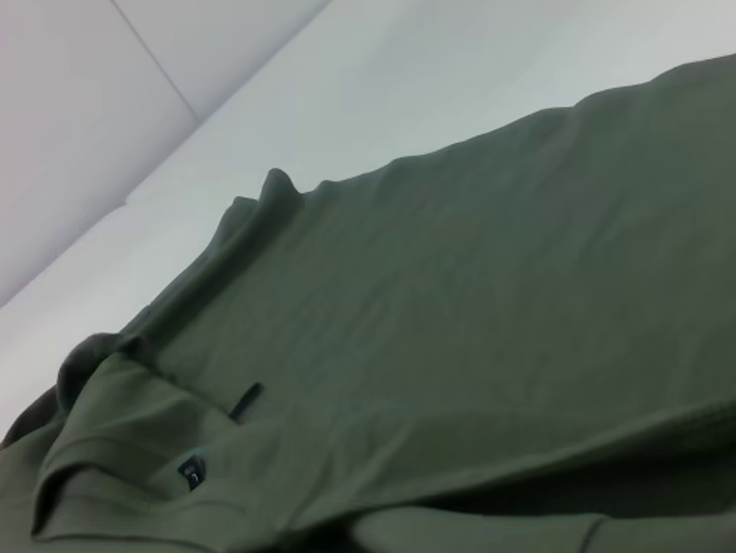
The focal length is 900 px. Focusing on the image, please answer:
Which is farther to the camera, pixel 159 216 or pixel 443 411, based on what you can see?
pixel 159 216

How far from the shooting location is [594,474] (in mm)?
302

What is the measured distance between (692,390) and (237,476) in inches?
8.31

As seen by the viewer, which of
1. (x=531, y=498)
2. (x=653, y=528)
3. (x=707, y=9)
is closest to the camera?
(x=653, y=528)

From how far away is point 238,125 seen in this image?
104.9 cm

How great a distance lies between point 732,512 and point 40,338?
663mm

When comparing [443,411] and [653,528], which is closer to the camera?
[653,528]

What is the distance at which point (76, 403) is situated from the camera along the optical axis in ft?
1.767

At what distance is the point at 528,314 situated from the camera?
1.293 ft

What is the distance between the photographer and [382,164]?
66.7 cm

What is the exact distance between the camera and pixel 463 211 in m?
0.519

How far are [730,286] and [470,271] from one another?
0.481ft

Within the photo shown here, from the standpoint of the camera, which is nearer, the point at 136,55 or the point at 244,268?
the point at 244,268

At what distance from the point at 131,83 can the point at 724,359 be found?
96.5cm

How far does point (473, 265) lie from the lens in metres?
0.459

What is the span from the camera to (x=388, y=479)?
1.148ft

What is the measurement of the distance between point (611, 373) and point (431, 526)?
0.088 metres

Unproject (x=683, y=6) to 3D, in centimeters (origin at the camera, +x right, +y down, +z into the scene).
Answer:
(20.6, -17.7, 59.0)

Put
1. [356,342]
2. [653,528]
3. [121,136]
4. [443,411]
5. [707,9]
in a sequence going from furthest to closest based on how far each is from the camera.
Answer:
[121,136] → [707,9] → [356,342] → [443,411] → [653,528]

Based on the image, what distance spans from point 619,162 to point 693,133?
0.039m

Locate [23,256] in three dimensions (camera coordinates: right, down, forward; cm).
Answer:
(-38.2, -2.2, 102.1)

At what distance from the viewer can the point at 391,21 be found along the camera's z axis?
104.3cm

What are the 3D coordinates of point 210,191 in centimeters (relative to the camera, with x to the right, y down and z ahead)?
(-15.3, -8.3, 88.1)
